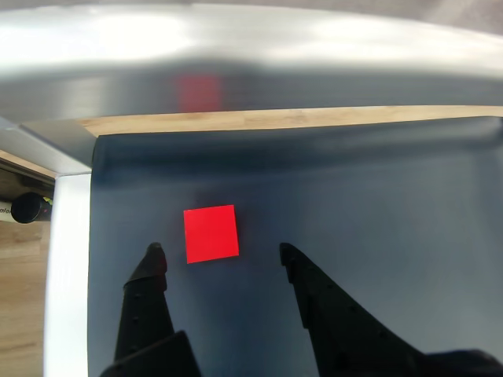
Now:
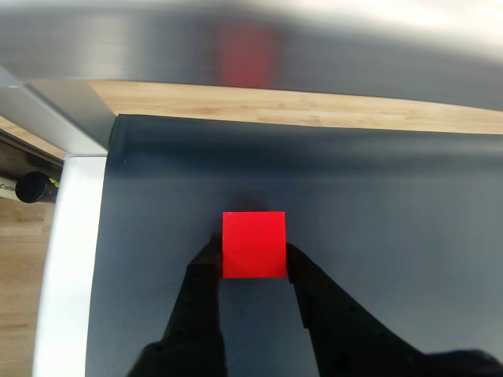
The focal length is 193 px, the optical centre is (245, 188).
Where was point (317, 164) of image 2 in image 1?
[277, 163]
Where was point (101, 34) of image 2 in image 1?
[72, 90]
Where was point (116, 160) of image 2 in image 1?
[99, 176]
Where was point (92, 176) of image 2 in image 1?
[80, 192]
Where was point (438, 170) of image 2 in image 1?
[385, 158]
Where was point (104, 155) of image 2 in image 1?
[89, 172]
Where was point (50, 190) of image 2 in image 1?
[45, 208]
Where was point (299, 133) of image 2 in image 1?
[259, 137]
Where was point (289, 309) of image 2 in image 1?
[259, 288]
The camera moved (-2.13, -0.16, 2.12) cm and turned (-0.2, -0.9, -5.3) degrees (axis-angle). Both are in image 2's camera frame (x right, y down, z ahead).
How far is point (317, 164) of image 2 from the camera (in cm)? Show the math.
Same point in image 1: (277, 163)
Lens distortion: small
Corrected for the turn = (277, 163) rotated by (0.2, 0.9, 5.3) degrees = (282, 165)
Disparity in x = 282 − 317 = -35 px
Pixels from centre = 282 − 245 = 37 px
Depth = (focal length × move right − pixels from centre × move ahead) / disparity = (193 × (-2.13) − 37 × 2.12) / (-35) = (-411.09 − 78.44) / (-35) = -489.53 / (-35) = 14.0 cm
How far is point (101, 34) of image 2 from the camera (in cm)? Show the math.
Same point in image 1: (72, 90)
Lens distortion: small
Corrected for the turn = (72, 90) rotated by (0.2, 0.9, 5.3) degrees = (87, 75)
Disparity in y = 75 − 34 = 41 px
Pixels from centre = 75 − 188 = -113 px
Depth = (focal length × move down − pixels from centre × move ahead) / disparity = (193 × (-0.16) − (-113) × 2.12) / 41 = (-30.88 − (-239.56)) / 41 = 208.68 / 41 = 5.1 cm
